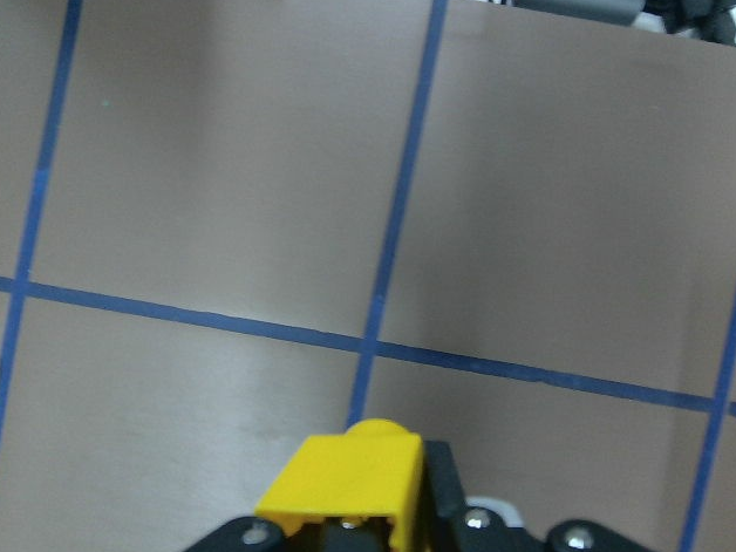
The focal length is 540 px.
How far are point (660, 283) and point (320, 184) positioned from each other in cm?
24.3

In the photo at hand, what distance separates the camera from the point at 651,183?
0.371 m

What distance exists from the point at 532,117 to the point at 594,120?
4.3 centimetres

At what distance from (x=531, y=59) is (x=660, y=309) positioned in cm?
19.4

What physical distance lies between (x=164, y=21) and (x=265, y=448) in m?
0.298

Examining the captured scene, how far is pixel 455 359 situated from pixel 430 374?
2.0 centimetres

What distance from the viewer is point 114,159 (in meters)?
0.369

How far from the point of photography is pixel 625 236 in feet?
1.222

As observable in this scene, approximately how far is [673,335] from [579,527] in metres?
0.318

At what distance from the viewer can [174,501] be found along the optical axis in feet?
1.243

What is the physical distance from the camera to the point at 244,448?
378 millimetres

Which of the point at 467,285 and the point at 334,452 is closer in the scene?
the point at 334,452

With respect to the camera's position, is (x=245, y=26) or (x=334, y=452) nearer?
(x=334, y=452)

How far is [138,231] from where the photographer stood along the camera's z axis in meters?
0.371

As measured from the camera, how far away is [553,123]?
0.370 m

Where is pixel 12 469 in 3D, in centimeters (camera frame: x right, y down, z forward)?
(-24.8, 13.5, 37.7)

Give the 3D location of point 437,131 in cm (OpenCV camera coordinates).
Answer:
(4.7, -9.8, 37.0)

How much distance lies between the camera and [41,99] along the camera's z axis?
367 mm

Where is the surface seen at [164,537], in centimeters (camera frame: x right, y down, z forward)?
(-14.2, 18.3, 38.0)

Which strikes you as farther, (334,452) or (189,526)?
(189,526)

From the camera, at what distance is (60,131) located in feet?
1.208
